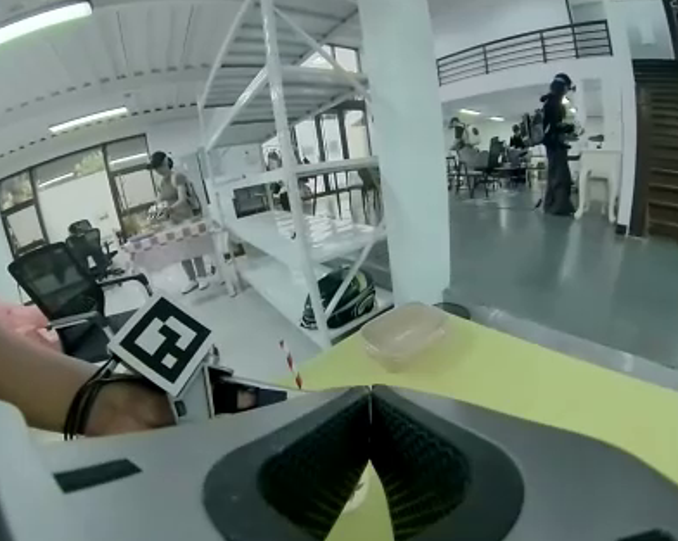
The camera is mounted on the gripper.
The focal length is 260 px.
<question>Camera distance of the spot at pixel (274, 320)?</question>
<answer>About 2093 millimeters.</answer>
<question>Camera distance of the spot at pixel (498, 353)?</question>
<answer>About 409 millimeters.</answer>
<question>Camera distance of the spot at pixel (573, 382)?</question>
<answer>About 300 millimeters.</answer>
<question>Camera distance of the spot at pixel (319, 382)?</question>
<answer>About 460 millimeters.</answer>
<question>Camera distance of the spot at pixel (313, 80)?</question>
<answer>About 1091 millimeters.</answer>
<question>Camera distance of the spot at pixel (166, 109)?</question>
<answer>About 4416 millimeters.</answer>
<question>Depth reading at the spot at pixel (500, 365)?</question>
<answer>About 385 millimeters.</answer>
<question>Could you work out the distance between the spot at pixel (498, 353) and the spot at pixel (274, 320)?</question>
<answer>About 1885 millimeters.</answer>
